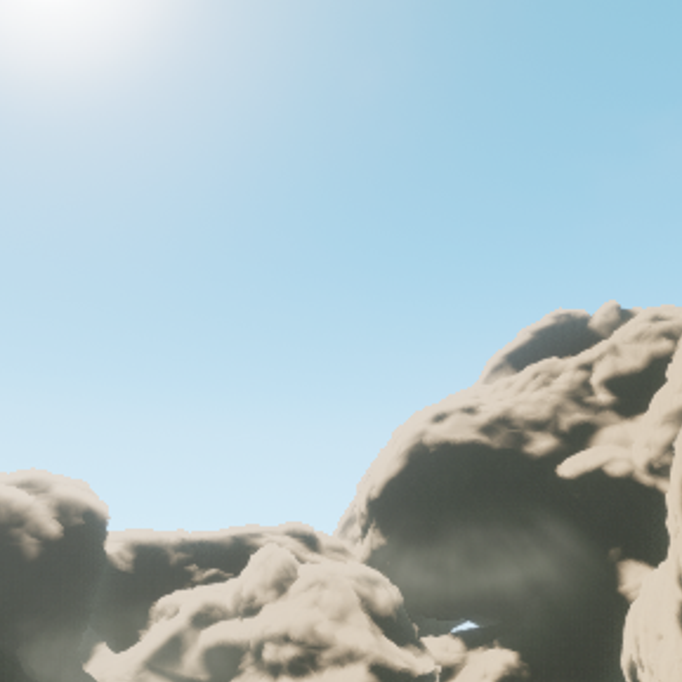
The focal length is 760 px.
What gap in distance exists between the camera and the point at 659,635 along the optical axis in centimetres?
5279

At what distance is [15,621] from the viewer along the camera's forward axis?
230ft

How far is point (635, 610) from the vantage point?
2247 inches

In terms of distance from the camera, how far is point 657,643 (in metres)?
52.7

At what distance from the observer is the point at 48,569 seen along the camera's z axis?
243ft

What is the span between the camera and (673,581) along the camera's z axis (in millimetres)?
39038

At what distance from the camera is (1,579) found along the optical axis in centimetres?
7151

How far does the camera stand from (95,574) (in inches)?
3079

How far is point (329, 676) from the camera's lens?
84.6m

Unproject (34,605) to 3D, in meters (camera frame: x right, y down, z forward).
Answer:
(-28.56, 23.74, 71.84)
